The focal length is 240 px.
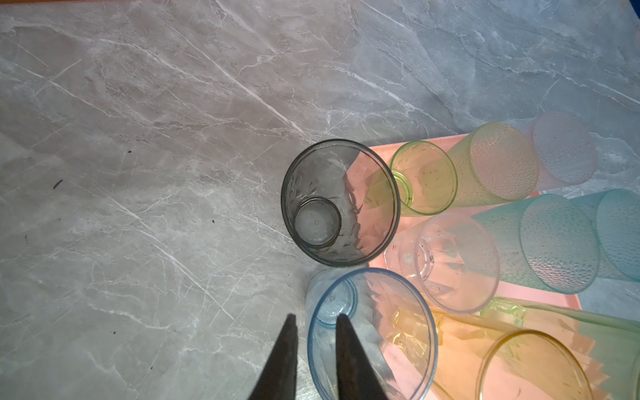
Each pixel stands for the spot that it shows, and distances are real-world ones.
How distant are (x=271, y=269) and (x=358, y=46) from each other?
32.7 centimetres

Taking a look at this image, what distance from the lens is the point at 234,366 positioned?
254 mm

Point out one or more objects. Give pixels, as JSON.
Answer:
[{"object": "pale blue glass", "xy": [371, 337]}]

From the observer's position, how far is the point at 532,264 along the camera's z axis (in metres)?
0.196

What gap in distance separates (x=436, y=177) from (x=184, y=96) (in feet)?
1.066

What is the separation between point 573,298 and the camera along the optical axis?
315 mm

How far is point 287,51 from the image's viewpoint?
0.334 metres

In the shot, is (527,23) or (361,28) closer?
(361,28)

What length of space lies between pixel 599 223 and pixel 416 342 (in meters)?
0.207

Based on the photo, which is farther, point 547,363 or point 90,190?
point 90,190

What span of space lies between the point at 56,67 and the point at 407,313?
46.0 centimetres

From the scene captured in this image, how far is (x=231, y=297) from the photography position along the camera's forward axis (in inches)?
10.47

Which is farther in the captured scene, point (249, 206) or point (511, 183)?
point (249, 206)

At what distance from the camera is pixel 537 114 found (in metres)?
0.380

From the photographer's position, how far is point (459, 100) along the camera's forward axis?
0.362m

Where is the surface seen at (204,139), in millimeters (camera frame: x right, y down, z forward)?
(-145, -71, 294)

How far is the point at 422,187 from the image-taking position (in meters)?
0.291

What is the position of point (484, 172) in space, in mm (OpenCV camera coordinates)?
(157, -25, 225)
